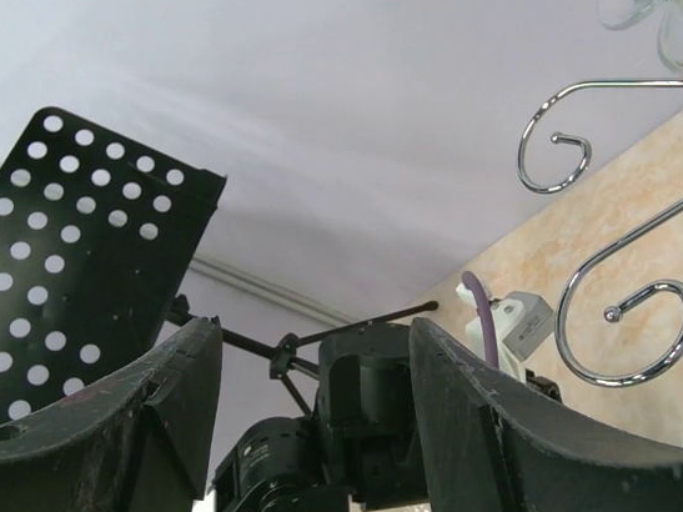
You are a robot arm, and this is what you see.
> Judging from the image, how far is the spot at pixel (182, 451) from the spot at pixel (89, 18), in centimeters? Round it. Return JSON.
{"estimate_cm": 73}
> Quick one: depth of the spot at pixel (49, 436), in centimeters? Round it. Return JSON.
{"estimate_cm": 7}
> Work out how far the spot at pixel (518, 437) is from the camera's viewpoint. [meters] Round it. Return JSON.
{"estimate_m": 0.07}
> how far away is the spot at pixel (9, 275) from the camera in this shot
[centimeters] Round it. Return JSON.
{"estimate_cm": 64}
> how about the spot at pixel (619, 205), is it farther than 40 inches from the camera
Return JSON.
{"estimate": false}
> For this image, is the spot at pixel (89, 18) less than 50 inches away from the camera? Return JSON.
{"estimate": true}
